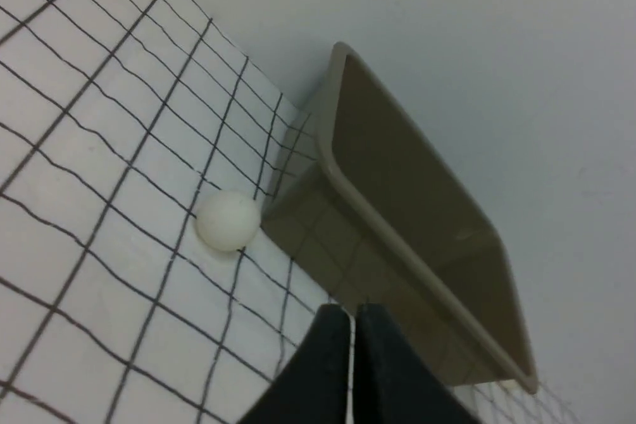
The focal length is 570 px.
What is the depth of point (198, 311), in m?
0.333
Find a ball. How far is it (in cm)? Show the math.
Position in the image: (229, 217)
Opposite edges: (200, 206), (254, 234)
Apparent span = √((254 − 200)² + (234 − 206)²) = 61 px
Physical span ≈ 3.8 cm
Depth = focal length × physical span ÷ apparent span = 570 × 3.8 ÷ 61 = 35.5 cm
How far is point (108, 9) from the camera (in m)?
0.413
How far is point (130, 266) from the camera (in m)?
0.309
